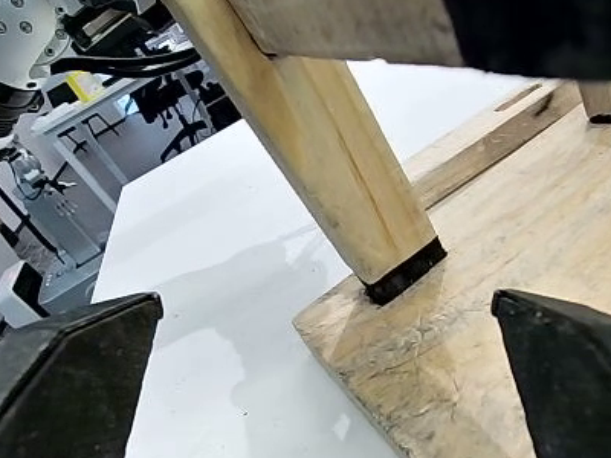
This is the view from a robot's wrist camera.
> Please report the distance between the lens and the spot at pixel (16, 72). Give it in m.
0.283 meters
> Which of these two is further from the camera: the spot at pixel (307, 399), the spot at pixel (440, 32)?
the spot at pixel (307, 399)
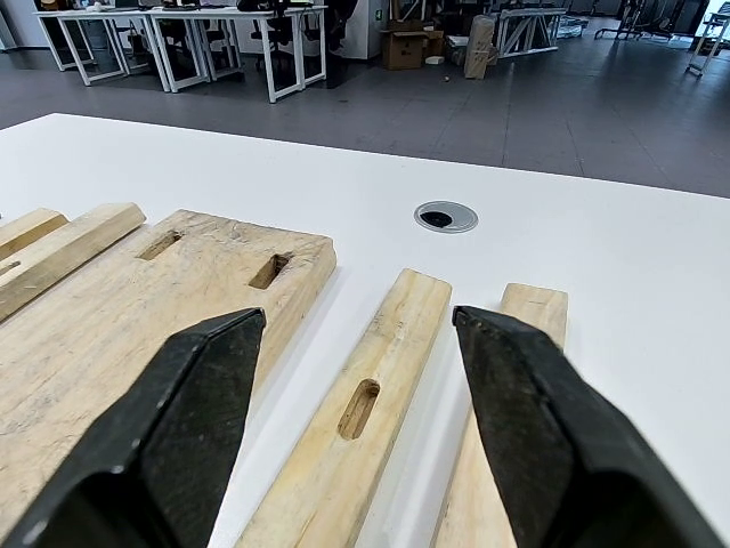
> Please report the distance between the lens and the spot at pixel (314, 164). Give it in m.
0.412 meters
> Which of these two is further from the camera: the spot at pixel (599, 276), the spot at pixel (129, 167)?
the spot at pixel (129, 167)
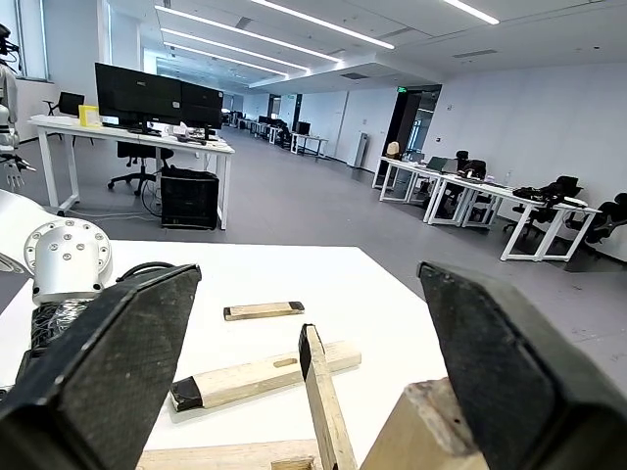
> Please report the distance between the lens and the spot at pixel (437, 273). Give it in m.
0.086 meters
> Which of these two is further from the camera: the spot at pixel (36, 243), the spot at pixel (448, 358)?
the spot at pixel (36, 243)
